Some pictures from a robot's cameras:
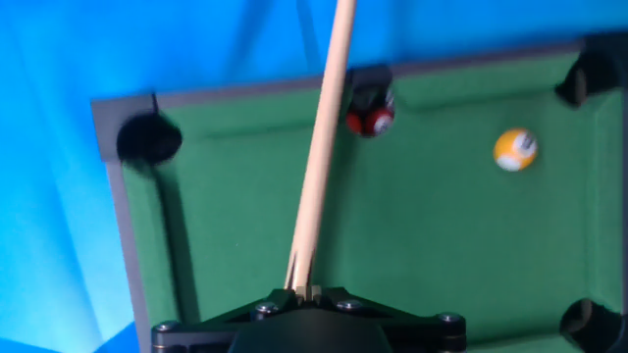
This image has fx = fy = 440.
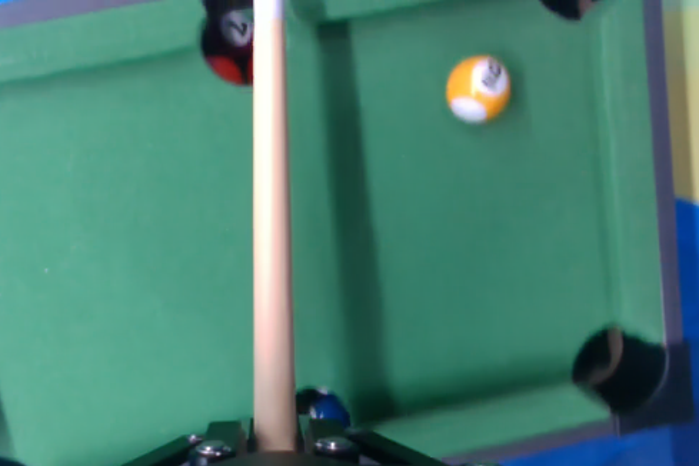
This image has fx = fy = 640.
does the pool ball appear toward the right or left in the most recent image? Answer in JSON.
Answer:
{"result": "right"}
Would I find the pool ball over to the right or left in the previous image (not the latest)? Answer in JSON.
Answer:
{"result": "right"}
